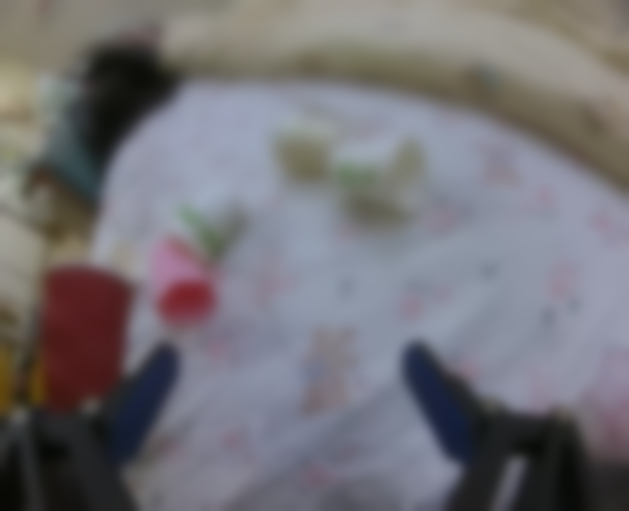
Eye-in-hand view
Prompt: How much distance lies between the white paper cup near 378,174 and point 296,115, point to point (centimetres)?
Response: About 25.0 centimeters.

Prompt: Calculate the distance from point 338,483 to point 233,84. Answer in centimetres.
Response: About 73.8 centimeters.

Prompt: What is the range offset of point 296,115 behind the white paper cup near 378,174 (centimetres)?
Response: About 18.1 centimeters.

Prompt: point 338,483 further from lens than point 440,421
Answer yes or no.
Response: Yes.

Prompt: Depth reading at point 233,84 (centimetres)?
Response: About 58.3 centimeters.

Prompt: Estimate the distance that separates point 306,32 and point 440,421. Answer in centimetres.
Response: About 57.3 centimeters.

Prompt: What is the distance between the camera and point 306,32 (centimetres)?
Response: About 41.7 centimeters.

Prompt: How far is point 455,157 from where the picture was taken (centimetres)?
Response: About 27.4 centimeters.

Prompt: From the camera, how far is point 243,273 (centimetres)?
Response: About 31.2 centimeters.

